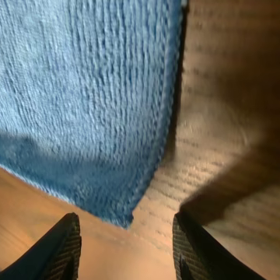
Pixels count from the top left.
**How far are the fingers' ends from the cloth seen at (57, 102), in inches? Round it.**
From the end effector fingertips to the cloth seen at (57, 102) it is 2 in.

